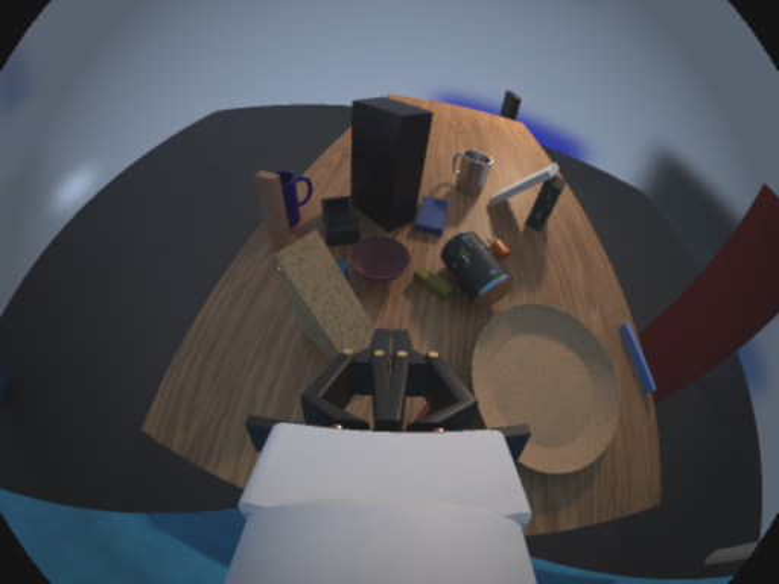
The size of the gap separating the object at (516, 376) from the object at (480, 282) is 22 millimeters.
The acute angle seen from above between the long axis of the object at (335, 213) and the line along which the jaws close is 73 degrees.
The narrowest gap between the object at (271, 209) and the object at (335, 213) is 64 millimeters.
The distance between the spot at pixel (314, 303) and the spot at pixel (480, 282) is 227 millimeters.
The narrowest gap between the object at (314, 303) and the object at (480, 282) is 142 millimeters.
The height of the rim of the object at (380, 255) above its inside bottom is 38 millimeters.
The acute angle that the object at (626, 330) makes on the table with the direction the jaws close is 83 degrees.
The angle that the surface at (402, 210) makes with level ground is 90 degrees.
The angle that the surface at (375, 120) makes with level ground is 90 degrees.
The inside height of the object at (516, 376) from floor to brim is 26 millimeters.
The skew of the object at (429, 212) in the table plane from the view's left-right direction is 76 degrees.
